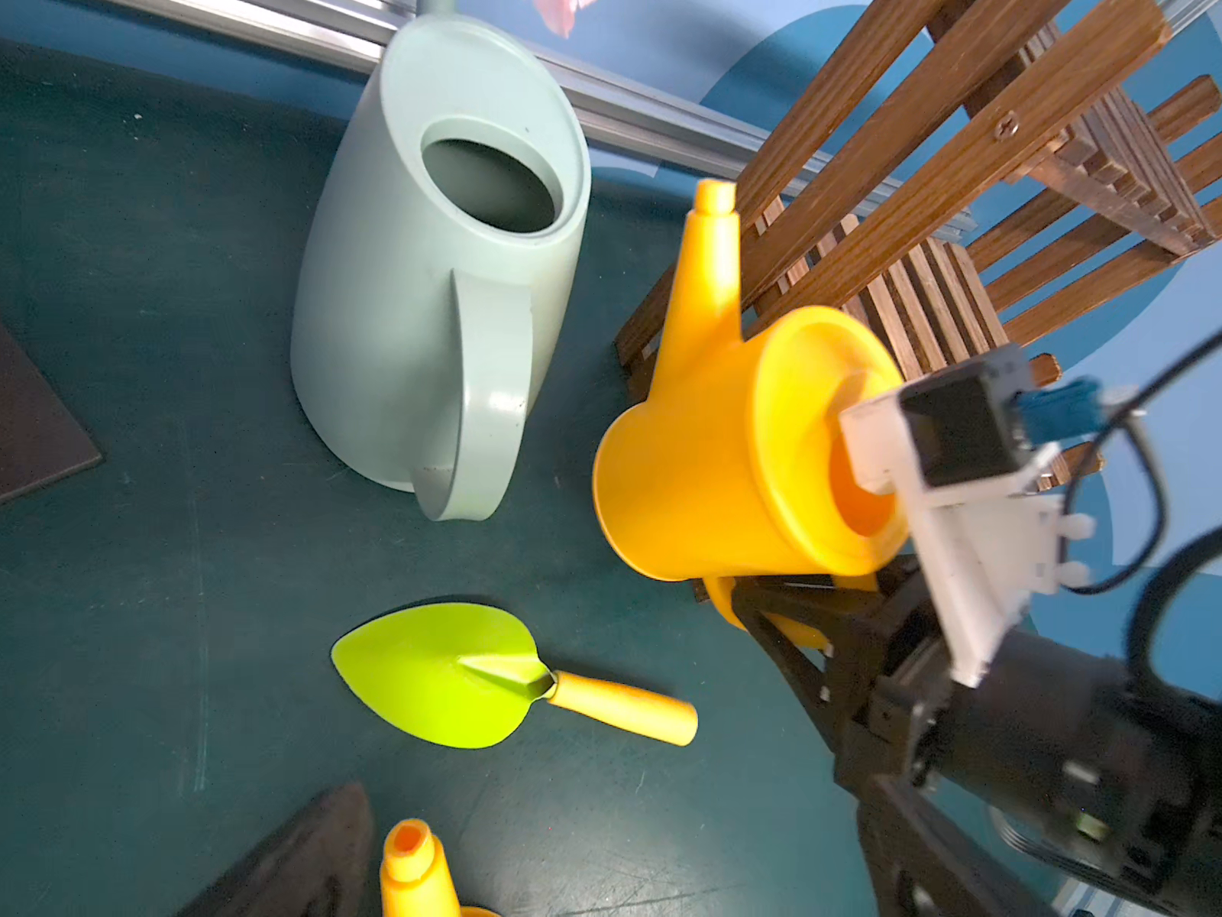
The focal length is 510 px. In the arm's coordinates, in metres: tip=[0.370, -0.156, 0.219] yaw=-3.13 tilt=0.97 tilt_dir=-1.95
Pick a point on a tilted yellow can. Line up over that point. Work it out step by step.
Tilted yellow can: pixel (716, 476)
Going straight down, the gripper lands at: (425, 734)
Offset right in the picture ≈ 0.063 m
Offset up in the picture ≈ 0.081 m
Picture right, in the arm's axes = (cos(yaw), sin(yaw)) = (cos(-3.13), sin(-3.13)) = (-1.000, -0.012)
Picture up, in the arm's axes = (-sin(yaw), cos(yaw)) = (0.012, -1.000)
Move = offset right × picture right + offset up × picture up = 0.063 × (-1.000, -0.012) + 0.081 × (0.012, -1.000) = (-0.062, -0.082) m
New position = tip + move = (0.370, -0.156) + (-0.062, -0.082) = (0.308, -0.238) m
Length of the move = √((-0.062)² + (-0.082)²) = 0.103 m
Lined up to begin with (within 0.02 m)? 0.103 ≥ 0.02, so no
